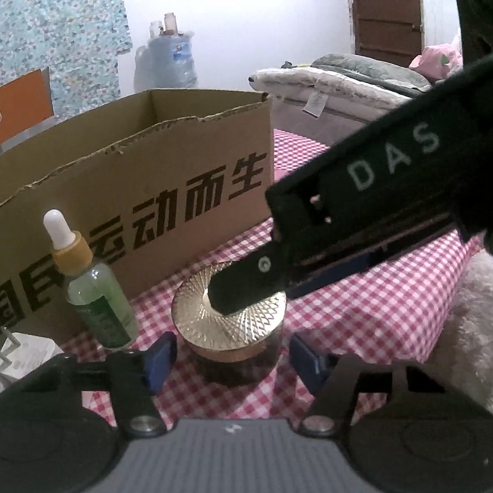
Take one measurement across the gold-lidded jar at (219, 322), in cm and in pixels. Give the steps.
Physical span: about 5.1 cm
Edge pixels: (172, 317), (281, 330)
Span in the image = sqrt((281 - 172)^2 + (330 - 317)^2) = 110 px
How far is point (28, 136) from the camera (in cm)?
85.9
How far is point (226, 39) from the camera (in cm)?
166.2
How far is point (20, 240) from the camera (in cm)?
13.3
